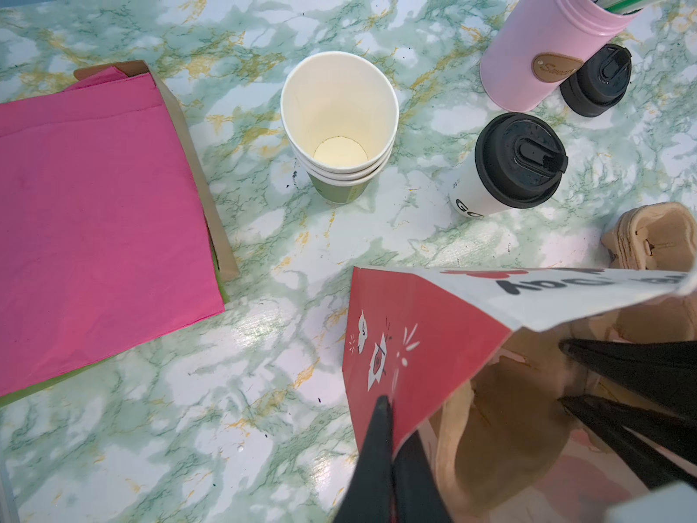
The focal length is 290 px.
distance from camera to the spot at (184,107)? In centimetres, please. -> roughly 35.4 cm
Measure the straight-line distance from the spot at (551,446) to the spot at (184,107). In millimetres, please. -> roughly 447 mm
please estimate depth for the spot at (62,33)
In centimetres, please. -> roughly 35.2 cm
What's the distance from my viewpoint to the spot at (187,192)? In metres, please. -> roughly 0.300 m
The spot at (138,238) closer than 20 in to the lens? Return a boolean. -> true
